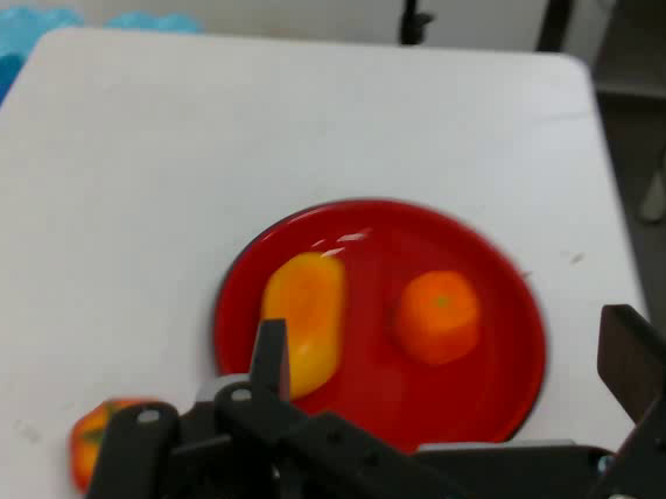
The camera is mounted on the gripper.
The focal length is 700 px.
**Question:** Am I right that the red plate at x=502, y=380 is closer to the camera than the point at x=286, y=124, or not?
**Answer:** yes

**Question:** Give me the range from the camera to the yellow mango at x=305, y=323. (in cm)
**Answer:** around 49.4 cm

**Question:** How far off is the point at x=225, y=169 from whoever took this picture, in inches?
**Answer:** around 26.1 in

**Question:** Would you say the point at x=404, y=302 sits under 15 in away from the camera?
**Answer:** no

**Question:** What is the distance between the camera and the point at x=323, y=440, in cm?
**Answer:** around 11.3 cm

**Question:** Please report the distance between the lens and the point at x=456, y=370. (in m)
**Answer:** around 0.531 m

